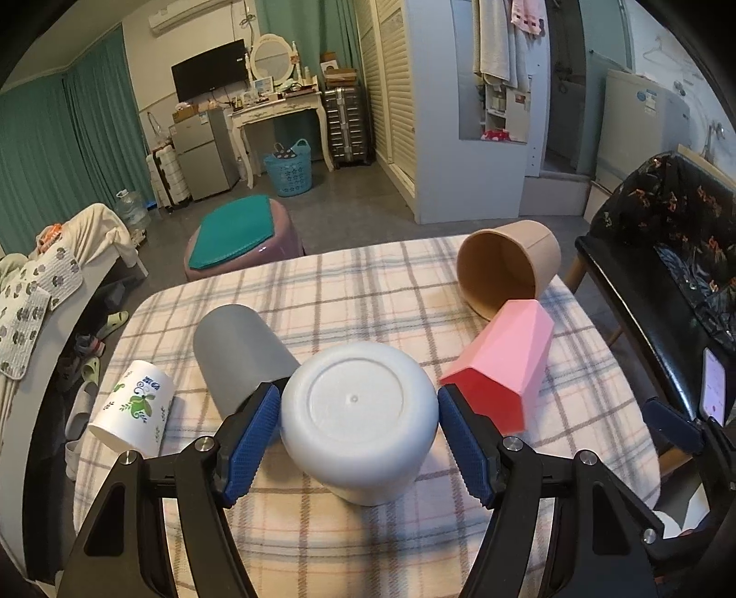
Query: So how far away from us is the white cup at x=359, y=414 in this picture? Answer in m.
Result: 0.100 m
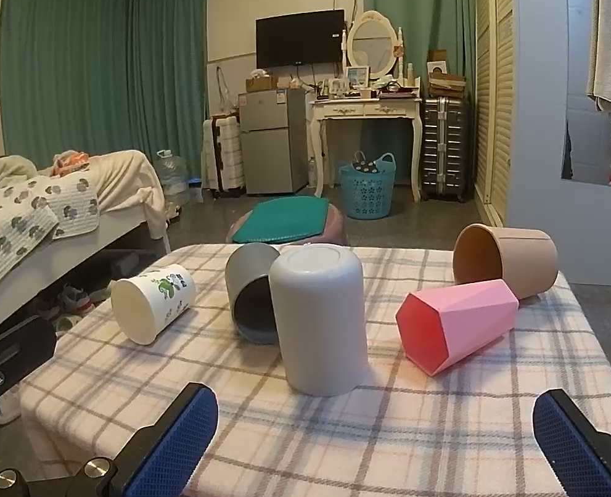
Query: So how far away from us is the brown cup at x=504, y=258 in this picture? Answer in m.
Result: 0.312 m
